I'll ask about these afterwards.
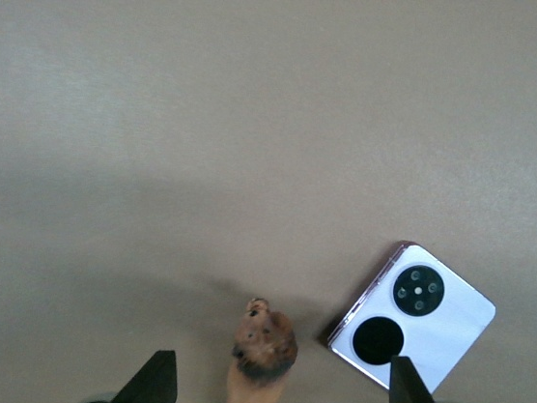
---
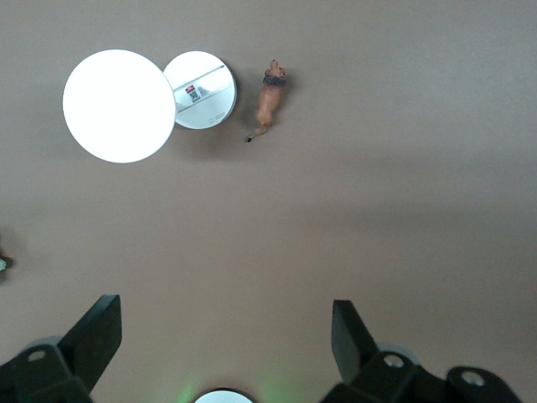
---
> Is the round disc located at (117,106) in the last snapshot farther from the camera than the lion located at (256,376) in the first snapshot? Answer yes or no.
Yes.
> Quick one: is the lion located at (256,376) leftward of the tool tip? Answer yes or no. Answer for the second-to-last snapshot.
Yes.
